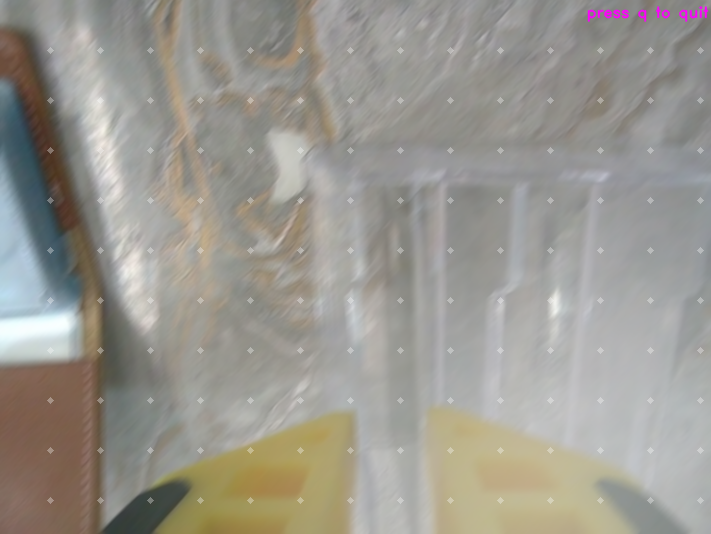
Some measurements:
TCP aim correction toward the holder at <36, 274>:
Left by 10 cm; up by 1 cm
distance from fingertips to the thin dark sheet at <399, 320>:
6 cm
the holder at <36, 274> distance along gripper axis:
5 cm
